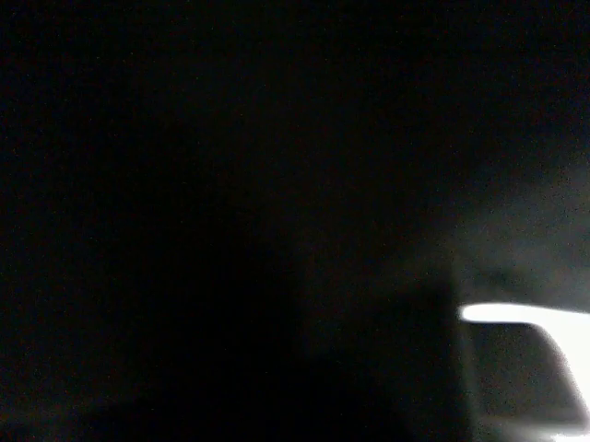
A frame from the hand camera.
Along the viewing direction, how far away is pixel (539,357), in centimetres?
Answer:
3.1 centimetres
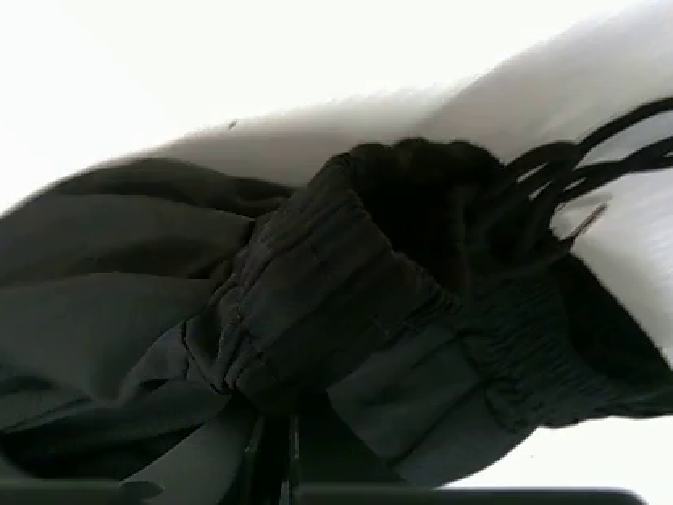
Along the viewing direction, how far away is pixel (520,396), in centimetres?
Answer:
23.0 centimetres
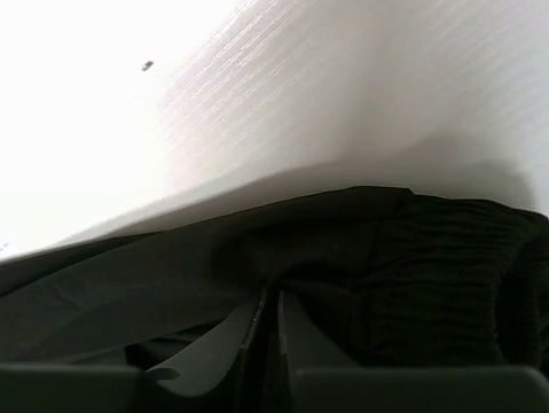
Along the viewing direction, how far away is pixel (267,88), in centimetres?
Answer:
13.0 centimetres
